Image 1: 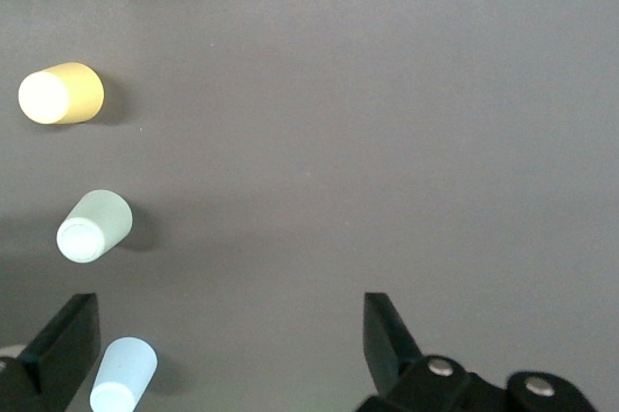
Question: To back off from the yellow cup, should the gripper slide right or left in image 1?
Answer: right

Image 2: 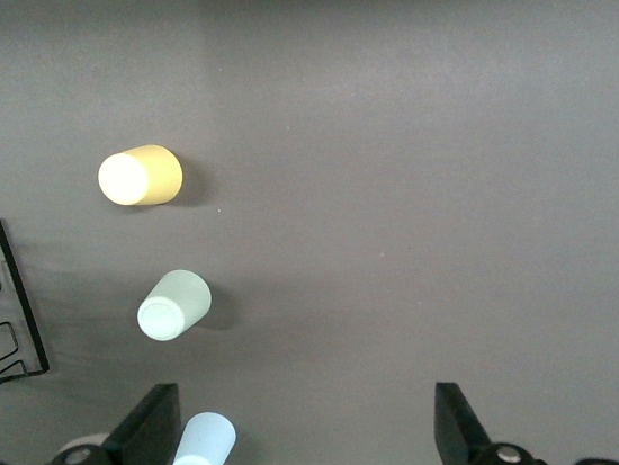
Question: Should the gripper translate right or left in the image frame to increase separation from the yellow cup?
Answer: right

